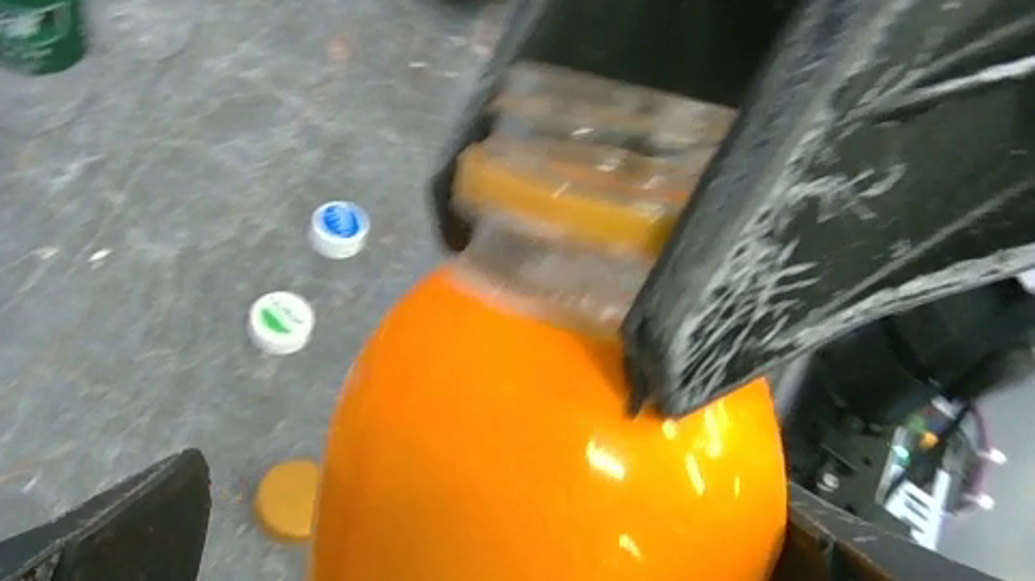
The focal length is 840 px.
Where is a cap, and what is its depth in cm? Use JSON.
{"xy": [341, 224], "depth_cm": 48.0}
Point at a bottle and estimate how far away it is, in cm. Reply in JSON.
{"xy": [541, 560], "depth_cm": 8.8}
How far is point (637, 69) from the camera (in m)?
0.119
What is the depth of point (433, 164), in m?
0.546
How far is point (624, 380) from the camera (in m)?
0.088
